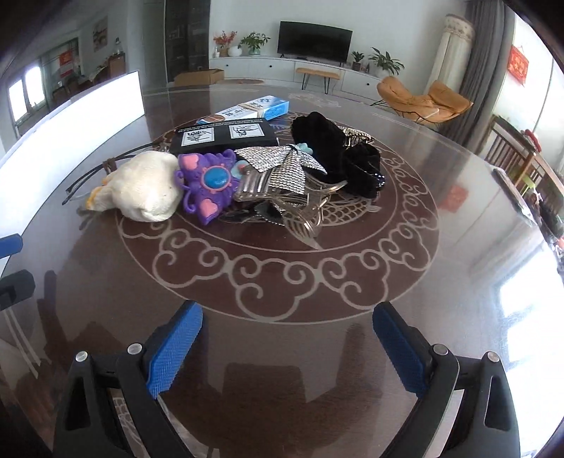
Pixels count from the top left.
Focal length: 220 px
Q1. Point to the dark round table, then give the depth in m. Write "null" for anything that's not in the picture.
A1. (441, 299), 0.135 meters

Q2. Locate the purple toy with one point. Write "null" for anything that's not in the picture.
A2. (208, 183)

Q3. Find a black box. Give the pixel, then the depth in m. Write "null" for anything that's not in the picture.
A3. (226, 136), 0.178 meters

